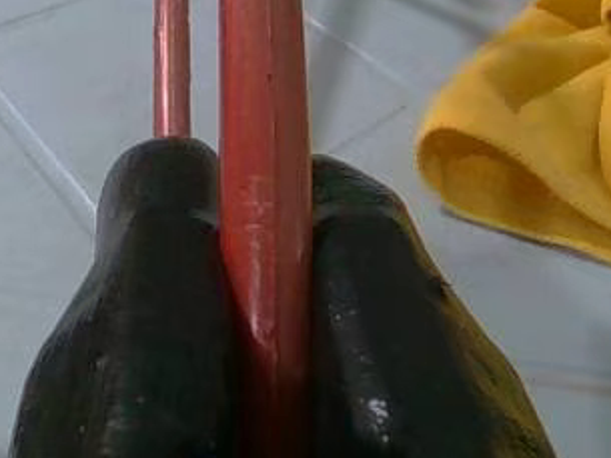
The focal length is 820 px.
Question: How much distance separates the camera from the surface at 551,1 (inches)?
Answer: Close to 10.9 in.

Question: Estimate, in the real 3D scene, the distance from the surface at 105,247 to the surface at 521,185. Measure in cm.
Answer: Around 15.6 cm.

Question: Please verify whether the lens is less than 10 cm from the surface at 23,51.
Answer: no

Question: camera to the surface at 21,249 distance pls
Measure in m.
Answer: 0.174 m from the camera.

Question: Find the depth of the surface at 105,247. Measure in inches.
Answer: It's 2.8 in away.

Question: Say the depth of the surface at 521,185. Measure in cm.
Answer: Looks like 21.1 cm.

